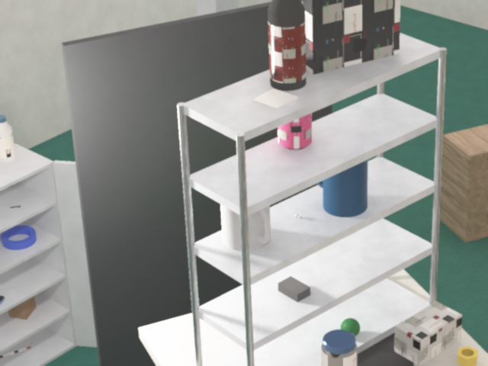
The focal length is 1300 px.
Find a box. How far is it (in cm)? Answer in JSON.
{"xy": [428, 333], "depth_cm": 255.6}
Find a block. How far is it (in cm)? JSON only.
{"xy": [293, 289], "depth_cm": 250.0}
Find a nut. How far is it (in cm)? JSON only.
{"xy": [467, 356], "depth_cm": 255.7}
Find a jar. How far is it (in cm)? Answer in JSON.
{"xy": [339, 348], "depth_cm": 239.0}
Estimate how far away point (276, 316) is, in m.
2.46
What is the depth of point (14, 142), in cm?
535.1
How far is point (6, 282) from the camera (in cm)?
404.5
